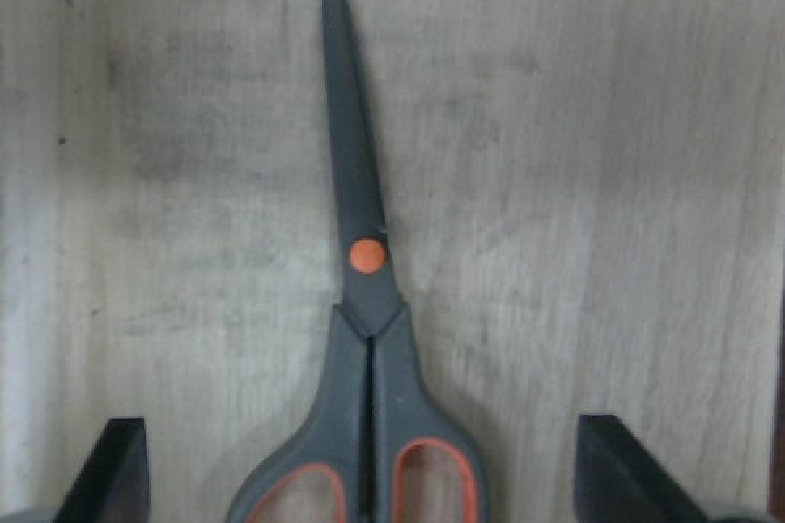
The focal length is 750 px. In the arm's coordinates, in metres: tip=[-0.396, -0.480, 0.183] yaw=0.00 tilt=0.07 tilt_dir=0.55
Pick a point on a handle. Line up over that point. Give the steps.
Handle: at (324, 449)
Going straight down, the gripper lands at: (337, 433)
Offset right in the image ~ -0.004 m
Offset up in the image ~ -0.004 m
Image right, in the arm's axes = (cos(yaw), sin(yaw)) = (cos(0.00), sin(0.00)) = (1.000, 0.000)
Image up, in the arm's axes = (-sin(yaw), cos(yaw)) = (0.000, 1.000)
Move = offset right * image right + offset up * image up = -0.004 * (1.000, 0.000) + (-0.004) * (0.000, 1.000) = (-0.004, -0.004) m
New position = tip + move = (-0.396, -0.480) + (-0.004, -0.004) = (-0.400, -0.484) m
Distance to move = sqrt((-0.004)**2 + (-0.004)**2) = 0.006 m
Lined up before moving (within 0.02 m)? 0.006 < 0.02, so yes
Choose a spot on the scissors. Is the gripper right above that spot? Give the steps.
Scissors: at (371, 420)
Going straight down, the gripper lands at: (337, 433)
Offset right in the image ~ 0.009 m
Offset up in the image ~ 0.003 m
Image right, in the arm's axes = (cos(yaw), sin(yaw)) = (cos(0.00), sin(0.00)) = (1.000, 0.000)
Image up, in the arm's axes = (-sin(yaw), cos(yaw)) = (0.000, 1.000)
Move = offset right * image right + offset up * image up = 0.009 * (1.000, 0.000) + 0.003 * (0.000, 1.000) = (0.009, 0.003) m
New position = tip + move = (-0.396, -0.480) + (0.009, 0.003) = (-0.387, -0.477) m
Distance to move = sqrt(0.009**2 + 0.003**2) = 0.009 m
Lined up (within 0.02 m)? 0.009 < 0.02, so yes
